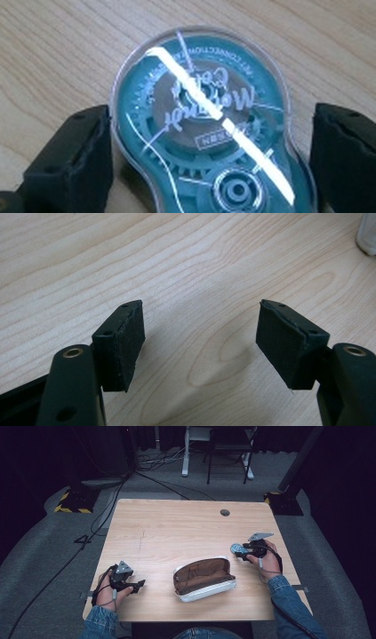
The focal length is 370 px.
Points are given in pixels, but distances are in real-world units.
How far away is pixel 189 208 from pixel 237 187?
13 millimetres

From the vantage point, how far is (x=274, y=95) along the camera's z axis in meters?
0.102

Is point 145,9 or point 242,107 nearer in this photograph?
point 242,107

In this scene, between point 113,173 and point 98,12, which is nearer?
point 113,173

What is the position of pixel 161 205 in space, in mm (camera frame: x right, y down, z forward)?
(-7, 26, 95)

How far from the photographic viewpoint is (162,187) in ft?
0.315

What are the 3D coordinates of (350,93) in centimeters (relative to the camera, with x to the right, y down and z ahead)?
(5.3, -0.4, 12.0)

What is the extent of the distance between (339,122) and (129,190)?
2.31 inches

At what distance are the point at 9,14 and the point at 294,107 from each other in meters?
0.106

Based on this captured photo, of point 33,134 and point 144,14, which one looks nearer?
point 33,134

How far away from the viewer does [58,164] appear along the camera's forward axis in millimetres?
67

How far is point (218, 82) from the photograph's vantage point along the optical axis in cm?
10.2

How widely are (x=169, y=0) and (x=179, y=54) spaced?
3.8 cm

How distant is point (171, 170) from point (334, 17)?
0.277ft

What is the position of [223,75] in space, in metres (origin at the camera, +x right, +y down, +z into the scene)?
(0.010, -0.009, 0.103)

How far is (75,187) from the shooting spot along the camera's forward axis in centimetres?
6.7

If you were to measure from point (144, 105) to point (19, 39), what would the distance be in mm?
58

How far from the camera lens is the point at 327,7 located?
136 millimetres

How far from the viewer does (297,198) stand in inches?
3.65

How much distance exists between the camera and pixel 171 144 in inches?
3.84

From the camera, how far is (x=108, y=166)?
9.6cm
